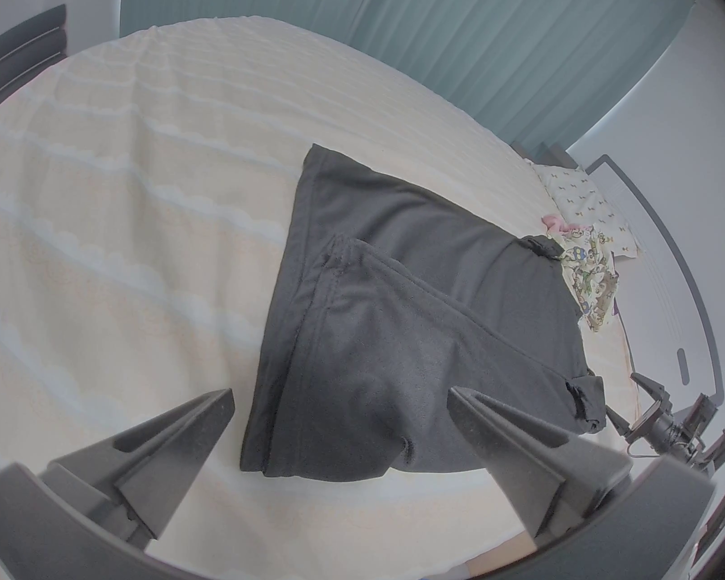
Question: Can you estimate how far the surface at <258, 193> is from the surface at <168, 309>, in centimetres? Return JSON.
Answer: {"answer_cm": 11.6}

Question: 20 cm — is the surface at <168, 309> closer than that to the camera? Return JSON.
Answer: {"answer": true}

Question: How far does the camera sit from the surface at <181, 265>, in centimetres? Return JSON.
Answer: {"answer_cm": 11.9}

